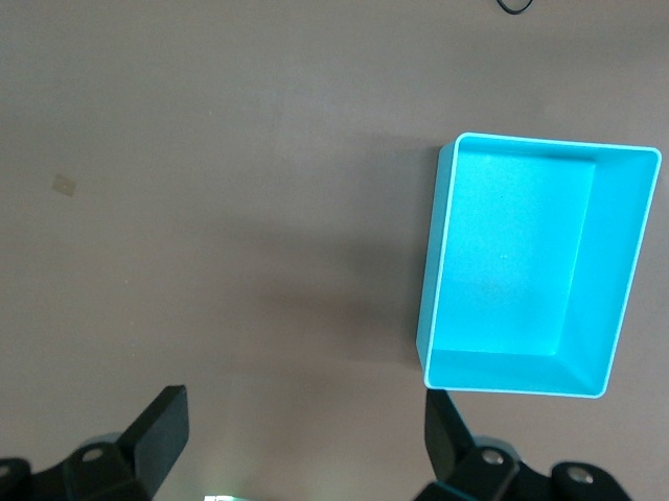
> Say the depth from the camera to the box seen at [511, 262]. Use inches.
It's roughly 22.8 inches from the lens.
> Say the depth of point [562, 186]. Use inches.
It's roughly 22.0 inches from the lens.
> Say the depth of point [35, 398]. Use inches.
It's roughly 24.4 inches from the lens.
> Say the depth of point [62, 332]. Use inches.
It's roughly 23.5 inches from the lens.
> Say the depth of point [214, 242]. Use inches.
It's roughly 22.6 inches from the lens.
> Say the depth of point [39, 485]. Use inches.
It's roughly 4.0 inches from the lens.
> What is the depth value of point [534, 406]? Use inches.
That's 24.6 inches.
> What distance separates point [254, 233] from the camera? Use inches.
Roughly 22.5 inches from the viewpoint.
